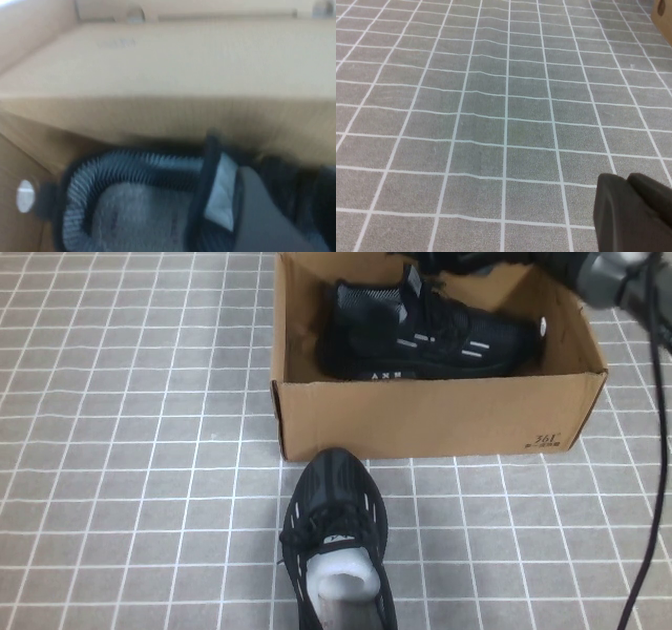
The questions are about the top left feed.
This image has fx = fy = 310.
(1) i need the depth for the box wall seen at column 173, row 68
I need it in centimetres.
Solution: 21.0 cm
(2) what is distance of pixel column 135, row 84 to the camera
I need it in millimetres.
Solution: 192 mm
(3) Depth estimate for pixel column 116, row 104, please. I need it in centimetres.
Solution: 18.5 cm
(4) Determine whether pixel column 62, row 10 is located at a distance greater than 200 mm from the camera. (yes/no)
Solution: Yes
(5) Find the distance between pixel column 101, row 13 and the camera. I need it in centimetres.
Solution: 33.7 cm
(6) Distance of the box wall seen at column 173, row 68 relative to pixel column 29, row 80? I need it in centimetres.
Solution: 9.4 cm
